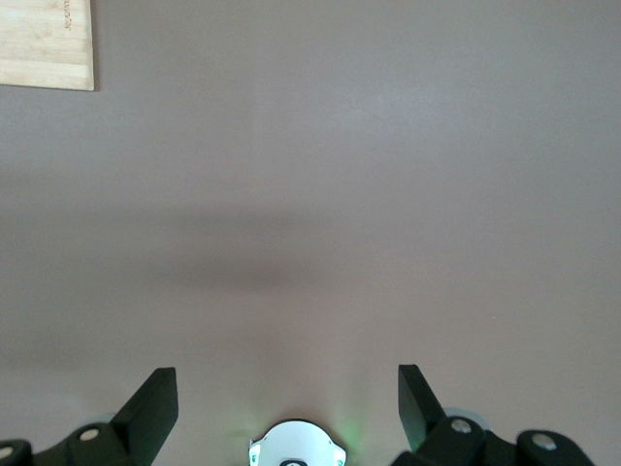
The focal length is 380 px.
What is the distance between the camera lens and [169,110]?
0.607 metres

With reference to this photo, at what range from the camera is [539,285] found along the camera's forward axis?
642 mm

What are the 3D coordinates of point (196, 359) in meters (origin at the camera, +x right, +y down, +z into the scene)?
(-0.219, 0.235, 0.704)

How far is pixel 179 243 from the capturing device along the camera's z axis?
2.150 ft

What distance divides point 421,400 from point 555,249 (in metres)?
0.631

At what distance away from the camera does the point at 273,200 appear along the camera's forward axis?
63.1 centimetres

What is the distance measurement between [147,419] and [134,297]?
62.3 centimetres

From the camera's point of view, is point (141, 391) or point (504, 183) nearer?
point (141, 391)

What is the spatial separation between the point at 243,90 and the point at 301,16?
0.143m

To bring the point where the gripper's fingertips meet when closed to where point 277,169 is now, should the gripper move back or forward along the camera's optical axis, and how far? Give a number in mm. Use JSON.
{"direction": "forward", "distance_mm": 456}

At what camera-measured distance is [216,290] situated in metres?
0.671

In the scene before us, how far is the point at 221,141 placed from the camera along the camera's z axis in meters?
0.614

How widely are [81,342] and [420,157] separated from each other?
70.2 cm

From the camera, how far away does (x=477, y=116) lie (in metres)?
0.588

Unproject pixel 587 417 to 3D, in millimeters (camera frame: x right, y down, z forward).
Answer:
(511, 341, 692)

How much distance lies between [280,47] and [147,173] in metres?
0.301

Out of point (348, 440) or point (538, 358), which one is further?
point (348, 440)

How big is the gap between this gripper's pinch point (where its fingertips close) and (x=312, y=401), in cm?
60.6

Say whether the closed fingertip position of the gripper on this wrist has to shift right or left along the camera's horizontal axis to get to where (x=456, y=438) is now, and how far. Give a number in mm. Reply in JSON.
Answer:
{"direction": "right", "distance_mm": 49}

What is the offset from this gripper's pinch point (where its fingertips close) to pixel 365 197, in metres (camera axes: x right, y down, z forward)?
(0.098, -0.121, 0.460)

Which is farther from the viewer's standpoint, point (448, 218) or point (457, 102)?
point (448, 218)

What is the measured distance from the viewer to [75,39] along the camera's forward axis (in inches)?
22.87

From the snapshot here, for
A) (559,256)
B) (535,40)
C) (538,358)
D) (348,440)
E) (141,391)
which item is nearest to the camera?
(141,391)

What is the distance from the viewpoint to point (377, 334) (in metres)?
0.676

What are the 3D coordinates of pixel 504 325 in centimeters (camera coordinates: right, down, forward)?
(33.9, 16.2, 66.1)

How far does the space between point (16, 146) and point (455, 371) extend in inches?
33.98

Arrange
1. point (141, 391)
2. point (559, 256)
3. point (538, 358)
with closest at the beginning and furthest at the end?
point (141, 391) < point (559, 256) < point (538, 358)
